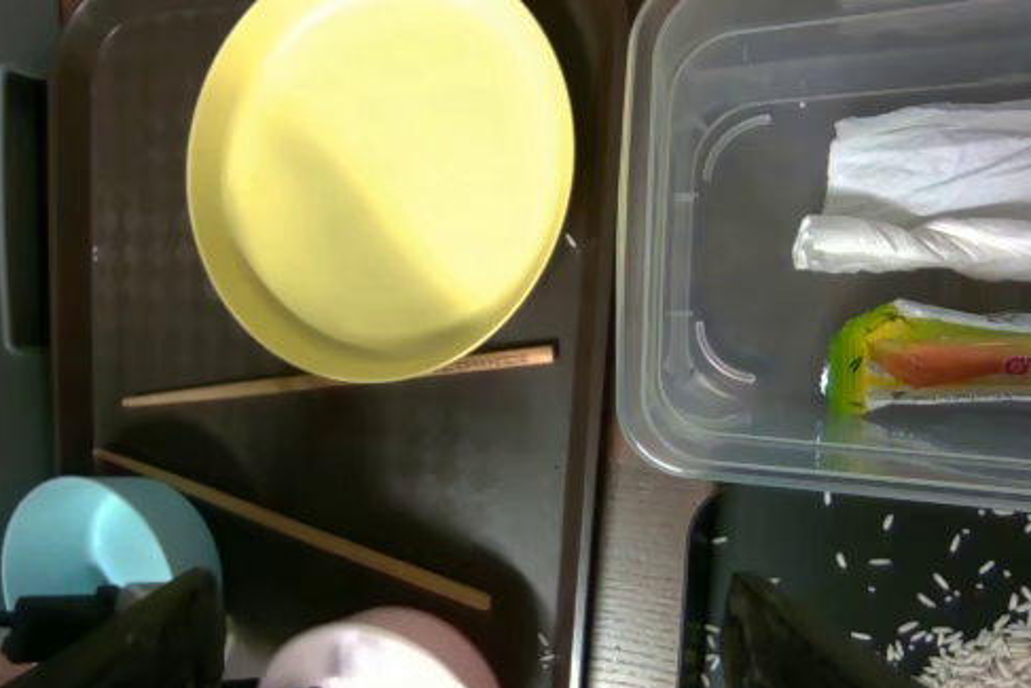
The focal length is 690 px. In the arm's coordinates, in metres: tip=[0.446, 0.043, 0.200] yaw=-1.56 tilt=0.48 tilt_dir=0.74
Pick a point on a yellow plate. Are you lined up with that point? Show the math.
Yellow plate: pixel (382, 138)
Spot straight below the gripper: (624, 428)
Error right in the picture ≈ -0.111 m
Error up in the picture ≈ 0.126 m
Picture right, in the arm's axes = (cos(yaw), sin(yaw)) = (cos(-1.56), sin(-1.56)) = (0.011, -1.000)
Picture up, in the arm's axes = (-sin(yaw), cos(yaw)) = (1.000, 0.011)
Move = error right × picture right + error up × picture up = -0.111 × (0.011, -1.000) + 0.126 × (1.000, 0.011) = (0.125, 0.112) m
New position = tip + move = (0.446, 0.043) + (0.125, 0.112) = (0.571, 0.155) m
Length of the move = √(0.125² + 0.112²) = 0.168 m
Lined up (within 0.02 m)? 0.168 ≥ 0.02, so no
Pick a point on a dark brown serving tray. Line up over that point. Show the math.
Dark brown serving tray: pixel (439, 466)
Spot straight below the gripper: (624, 428)
Error right in the picture ≈ -0.084 m
Error up in the picture ≈ -0.023 m
Picture right, in the arm's axes = (cos(yaw), sin(yaw)) = (cos(-1.56), sin(-1.56)) = (0.011, -1.000)
Picture up, in the arm's axes = (-sin(yaw), cos(yaw)) = (1.000, 0.011)
Move = error right × picture right + error up × picture up = -0.084 × (0.011, -1.000) + (-0.023) × (1.000, 0.011) = (-0.024, 0.084) m
New position = tip + move = (0.446, 0.043) + (-0.024, 0.084) = (0.422, 0.127) m
Length of the move = √((-0.024)² + 0.084²) = 0.087 m
Lined up before moving (within 0.02 m)? 0.087 ≥ 0.02, so no
